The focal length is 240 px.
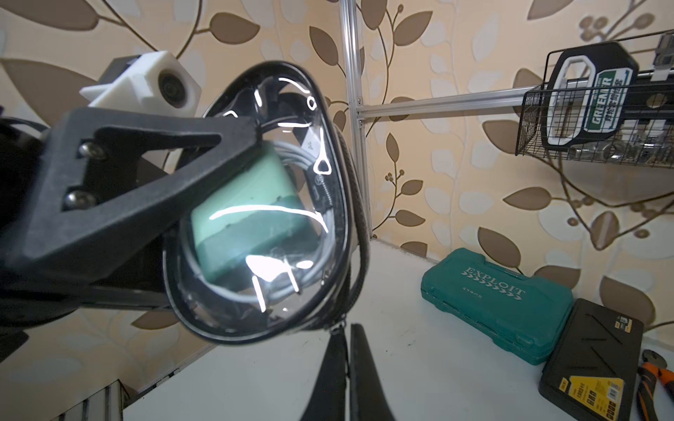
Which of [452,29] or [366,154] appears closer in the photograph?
[452,29]

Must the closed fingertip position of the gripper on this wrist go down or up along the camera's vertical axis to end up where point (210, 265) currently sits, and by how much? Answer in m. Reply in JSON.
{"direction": "up", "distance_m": 0.029}

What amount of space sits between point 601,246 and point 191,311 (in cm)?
66.8

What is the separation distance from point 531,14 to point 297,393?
76.4cm

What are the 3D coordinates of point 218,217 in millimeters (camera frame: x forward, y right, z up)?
(93, -49, -4)

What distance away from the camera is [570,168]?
453 mm

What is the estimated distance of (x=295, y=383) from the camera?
428 millimetres

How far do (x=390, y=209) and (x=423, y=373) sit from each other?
18.50 inches

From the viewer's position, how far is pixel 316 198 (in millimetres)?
93

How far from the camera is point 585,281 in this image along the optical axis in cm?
48.8

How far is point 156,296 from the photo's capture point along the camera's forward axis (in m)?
0.118

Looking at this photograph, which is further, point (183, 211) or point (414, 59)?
point (414, 59)

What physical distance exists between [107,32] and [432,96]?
0.647 m

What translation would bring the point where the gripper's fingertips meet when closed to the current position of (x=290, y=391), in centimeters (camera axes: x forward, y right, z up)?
(32.2, -9.3, -25.6)

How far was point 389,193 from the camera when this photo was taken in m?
0.790

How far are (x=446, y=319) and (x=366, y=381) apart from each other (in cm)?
52.8

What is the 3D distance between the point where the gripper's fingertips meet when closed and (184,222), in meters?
0.081

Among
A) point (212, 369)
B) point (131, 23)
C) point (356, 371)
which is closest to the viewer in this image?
point (356, 371)

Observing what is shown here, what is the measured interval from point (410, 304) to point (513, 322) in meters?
0.202

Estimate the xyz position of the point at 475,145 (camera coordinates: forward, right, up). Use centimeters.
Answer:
(56.1, 31.5, 13.5)

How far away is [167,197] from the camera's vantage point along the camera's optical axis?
3.36 inches

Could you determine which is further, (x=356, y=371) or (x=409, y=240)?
(x=409, y=240)

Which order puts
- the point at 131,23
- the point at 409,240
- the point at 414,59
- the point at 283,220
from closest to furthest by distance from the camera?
1. the point at 283,220
2. the point at 131,23
3. the point at 414,59
4. the point at 409,240

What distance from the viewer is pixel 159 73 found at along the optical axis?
13.7cm

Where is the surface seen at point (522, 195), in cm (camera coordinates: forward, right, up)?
(52.3, 39.8, 2.1)

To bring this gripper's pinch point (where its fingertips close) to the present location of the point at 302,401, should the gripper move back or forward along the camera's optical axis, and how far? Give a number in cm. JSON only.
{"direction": "forward", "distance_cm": 30.4}

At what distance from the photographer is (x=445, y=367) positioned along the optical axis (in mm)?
422
